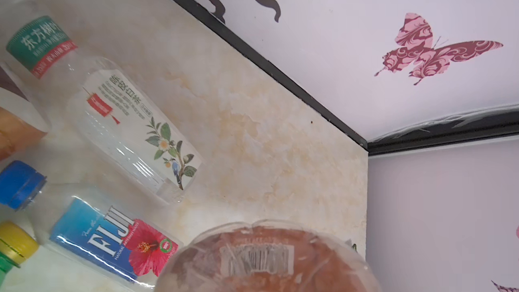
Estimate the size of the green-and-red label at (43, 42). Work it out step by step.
Actual span ≈ 3.9 cm
Endpoints: (20, 62), (60, 28)
Span in pixels = √((60 − 20)² + (62 − 28)²) = 52 px
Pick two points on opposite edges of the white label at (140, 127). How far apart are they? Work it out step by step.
Actual span ≈ 4.5 cm
Endpoints: (125, 144), (159, 109)
Span in pixels = √((159 − 125)² + (144 − 109)²) = 49 px
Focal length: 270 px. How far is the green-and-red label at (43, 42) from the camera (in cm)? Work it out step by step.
Depth = focal length × actual span ÷ span in pixels = 270 × 3.9 ÷ 52 = 20.2 cm
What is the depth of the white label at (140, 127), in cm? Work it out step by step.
Depth = focal length × actual span ÷ span in pixels = 270 × 4.5 ÷ 49 = 24.8 cm
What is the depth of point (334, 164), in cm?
60.3
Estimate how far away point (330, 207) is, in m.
0.576
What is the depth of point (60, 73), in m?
0.211
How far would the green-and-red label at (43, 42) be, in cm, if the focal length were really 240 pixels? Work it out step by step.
Depth = focal length × actual span ÷ span in pixels = 240 × 3.9 ÷ 52 = 18.0 cm
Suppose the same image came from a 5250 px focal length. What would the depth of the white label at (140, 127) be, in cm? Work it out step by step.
Depth = focal length × actual span ÷ span in pixels = 5250 × 4.5 ÷ 49 = 482.1 cm
